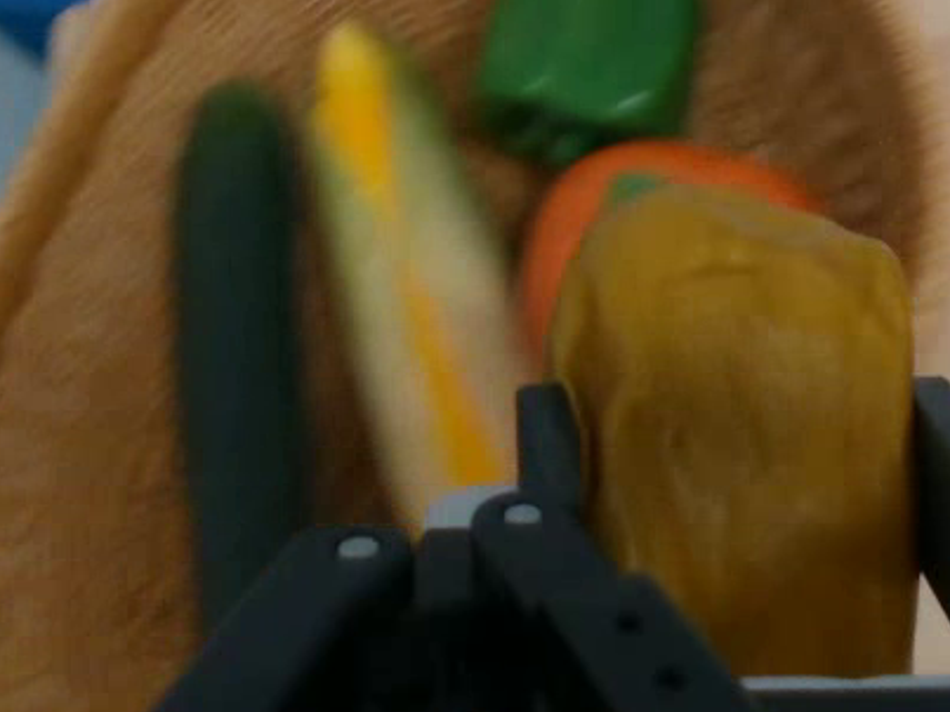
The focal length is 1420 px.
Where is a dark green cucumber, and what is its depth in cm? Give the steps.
Pixel: (234, 208)
Opposite edges: (177, 357), (297, 352)
Size in the image = √((297 - 177)² + (357 - 352)²) = 120 px
Actual size ≈ 3.6 cm
Distance = focal length · actual size / size in the image = 1420 · 3.6 / 120 = 42.6 cm
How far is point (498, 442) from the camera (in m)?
0.399
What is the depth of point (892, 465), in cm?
17.4
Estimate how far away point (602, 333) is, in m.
0.183
